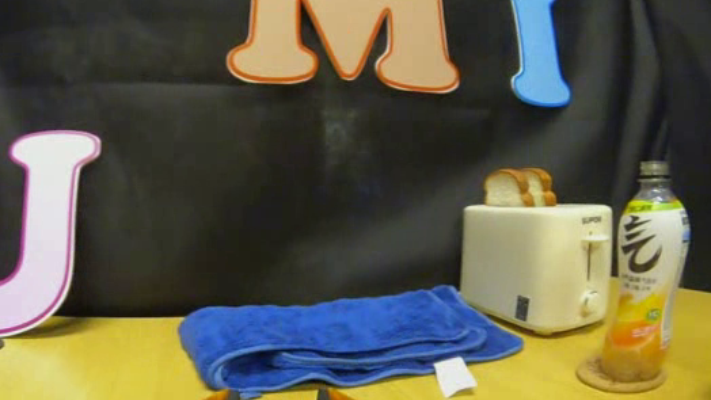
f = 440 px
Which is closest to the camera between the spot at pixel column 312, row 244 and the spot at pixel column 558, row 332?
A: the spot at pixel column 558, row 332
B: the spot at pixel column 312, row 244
A
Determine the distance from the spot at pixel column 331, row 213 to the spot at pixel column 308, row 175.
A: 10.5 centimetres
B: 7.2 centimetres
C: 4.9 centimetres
B
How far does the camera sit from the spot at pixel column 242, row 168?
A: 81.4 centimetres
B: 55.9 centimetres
B
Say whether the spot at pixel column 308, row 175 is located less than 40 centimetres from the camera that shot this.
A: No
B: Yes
A
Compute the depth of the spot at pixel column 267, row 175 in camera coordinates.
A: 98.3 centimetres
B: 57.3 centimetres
B
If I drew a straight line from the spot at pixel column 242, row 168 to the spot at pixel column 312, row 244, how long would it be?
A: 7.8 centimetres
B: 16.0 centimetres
B
